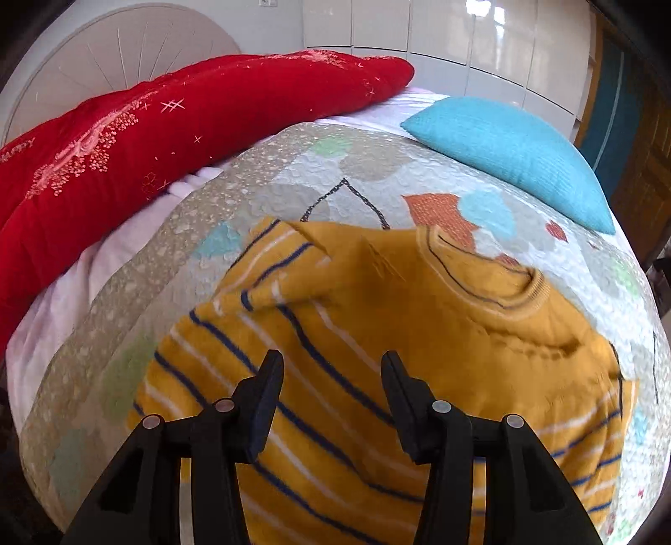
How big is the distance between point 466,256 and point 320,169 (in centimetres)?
22.4

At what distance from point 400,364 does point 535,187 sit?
16.15 inches

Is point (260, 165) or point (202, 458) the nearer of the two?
point (202, 458)

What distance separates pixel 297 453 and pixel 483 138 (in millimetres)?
450

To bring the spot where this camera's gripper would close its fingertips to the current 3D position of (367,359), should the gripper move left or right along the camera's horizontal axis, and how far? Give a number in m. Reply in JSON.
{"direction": "right", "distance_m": 0.020}

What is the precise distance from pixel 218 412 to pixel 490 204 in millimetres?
369

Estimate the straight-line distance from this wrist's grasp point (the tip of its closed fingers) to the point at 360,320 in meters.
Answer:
0.043

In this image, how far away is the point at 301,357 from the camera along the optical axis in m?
0.152

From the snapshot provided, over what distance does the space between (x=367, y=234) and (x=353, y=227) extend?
0.82 inches

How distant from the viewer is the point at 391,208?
288mm

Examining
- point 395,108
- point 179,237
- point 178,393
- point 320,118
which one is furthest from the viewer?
point 395,108

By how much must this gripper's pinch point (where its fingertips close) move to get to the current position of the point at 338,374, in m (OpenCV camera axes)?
(0.003, 0.013, 0.015)

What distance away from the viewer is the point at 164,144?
0.883 ft

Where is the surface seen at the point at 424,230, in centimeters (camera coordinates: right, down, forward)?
(9.5, -5.9, 24.7)

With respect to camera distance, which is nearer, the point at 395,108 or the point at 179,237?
the point at 179,237

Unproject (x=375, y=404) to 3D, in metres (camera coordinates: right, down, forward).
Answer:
(0.024, 0.063, 0.130)

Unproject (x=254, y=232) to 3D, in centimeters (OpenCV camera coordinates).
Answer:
(-7.3, -5.3, 23.3)

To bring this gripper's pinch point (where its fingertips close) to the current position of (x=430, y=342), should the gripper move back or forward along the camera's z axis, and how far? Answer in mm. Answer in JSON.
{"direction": "forward", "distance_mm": 24}

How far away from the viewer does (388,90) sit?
24.27 inches

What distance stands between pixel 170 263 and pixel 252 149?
10.26 inches

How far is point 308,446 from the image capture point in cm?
12.0

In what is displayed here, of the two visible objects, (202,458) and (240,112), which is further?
(240,112)

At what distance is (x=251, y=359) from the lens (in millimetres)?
147

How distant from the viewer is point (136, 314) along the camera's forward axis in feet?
0.645

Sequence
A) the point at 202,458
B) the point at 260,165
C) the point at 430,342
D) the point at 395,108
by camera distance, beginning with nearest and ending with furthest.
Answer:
the point at 202,458 < the point at 430,342 < the point at 260,165 < the point at 395,108

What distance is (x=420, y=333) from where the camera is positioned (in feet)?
0.519

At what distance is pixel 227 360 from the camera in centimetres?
14.4
